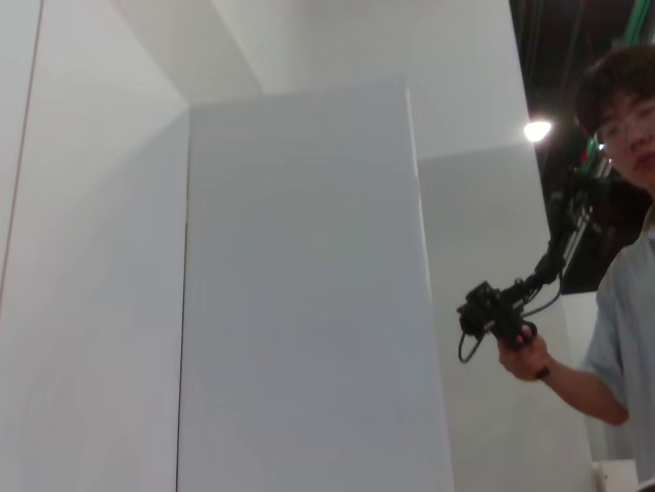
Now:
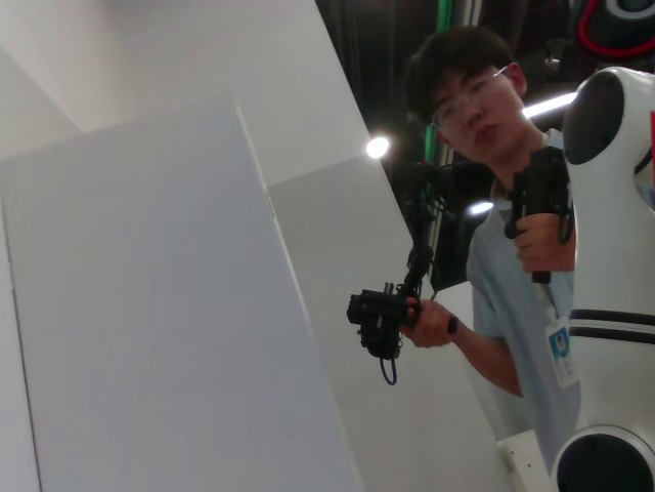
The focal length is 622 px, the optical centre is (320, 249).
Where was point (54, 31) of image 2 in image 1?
out of view
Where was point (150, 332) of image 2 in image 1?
[290, 288]
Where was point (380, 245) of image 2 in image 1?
[516, 240]
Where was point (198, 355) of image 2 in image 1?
[327, 317]
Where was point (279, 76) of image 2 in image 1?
[451, 52]
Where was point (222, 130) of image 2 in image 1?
[388, 115]
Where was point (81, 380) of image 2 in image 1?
[227, 315]
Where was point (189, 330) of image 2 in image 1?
[324, 294]
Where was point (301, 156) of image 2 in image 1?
[455, 136]
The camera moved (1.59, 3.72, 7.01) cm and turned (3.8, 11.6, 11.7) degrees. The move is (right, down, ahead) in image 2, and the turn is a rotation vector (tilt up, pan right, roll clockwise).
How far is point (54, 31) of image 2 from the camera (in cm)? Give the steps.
Match in image 1: out of view, so can't triangulate
Depth ≈ 154.7 cm
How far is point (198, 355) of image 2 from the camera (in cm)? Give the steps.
Match in image 1: (327, 317)
Lens distortion: small
Corrected for the turn = (327, 317) rotated by (-3.8, -11.6, -11.7) degrees = (218, 371)
Disparity in x = 218 - 198 = 20 px
Pixels from centre = 218 - 320 = -102 px
Depth = (focal length · move right - pixels from centre · move ahead) / disparity = (622 · 1.59 - (-102) · 7.01) / 20 = (988.98 - (-715.02)) / 20 = 1704 / 20 = 85.2 cm
